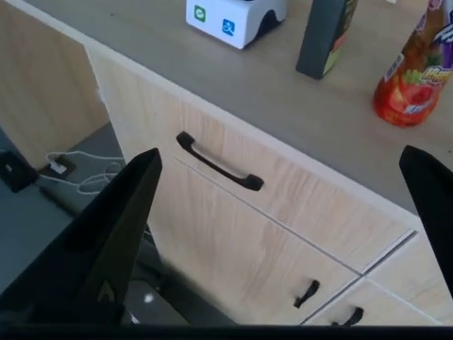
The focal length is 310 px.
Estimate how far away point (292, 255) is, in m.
0.465
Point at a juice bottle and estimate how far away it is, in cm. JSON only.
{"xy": [427, 65], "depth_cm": 26.6}
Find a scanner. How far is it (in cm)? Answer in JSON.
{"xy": [232, 17], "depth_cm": 35.8}
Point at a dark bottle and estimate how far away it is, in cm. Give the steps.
Location: (326, 38)
Opposite edges: (306, 29), (341, 41)
Span in the image = √((341 − 306)² + (41 − 29)²) = 37 px
Actual span ≈ 4.2 cm
Distance from the camera = focal length × actual span / span in the image = 310 × 4.2 / 37 = 35.2 cm
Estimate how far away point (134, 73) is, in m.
0.362
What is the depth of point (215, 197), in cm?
48.2
